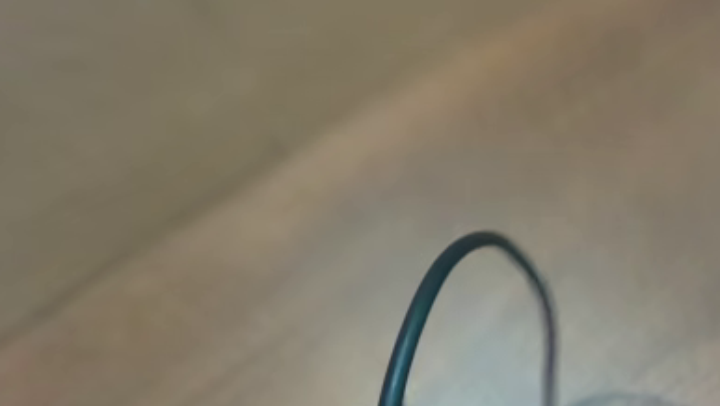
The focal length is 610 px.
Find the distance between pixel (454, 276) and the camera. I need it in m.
0.52 meters or so.
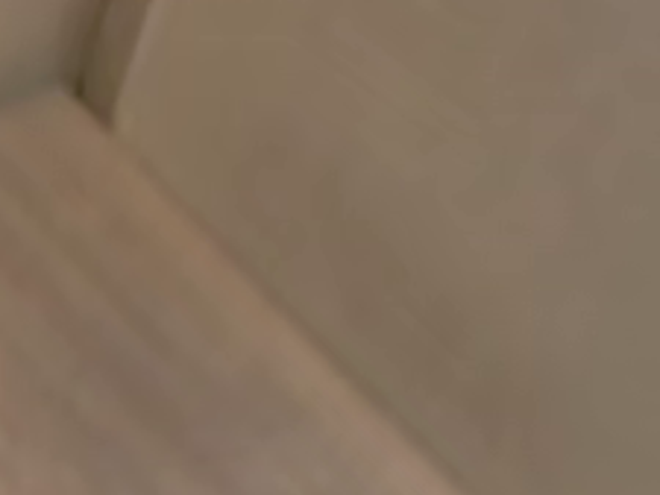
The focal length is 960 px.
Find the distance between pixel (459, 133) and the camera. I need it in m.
0.57 meters or so.
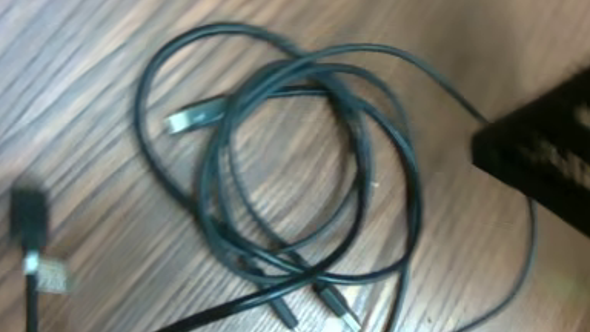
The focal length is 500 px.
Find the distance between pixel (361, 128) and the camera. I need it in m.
0.26 meters or so.
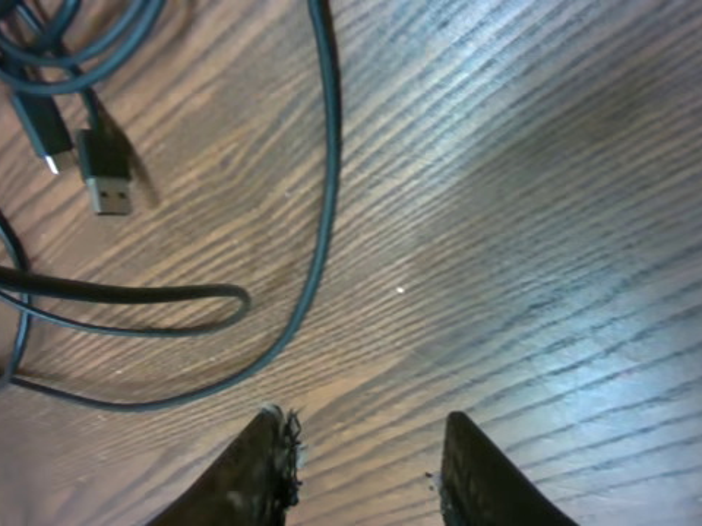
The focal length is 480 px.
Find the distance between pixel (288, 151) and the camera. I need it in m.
0.15 meters or so.
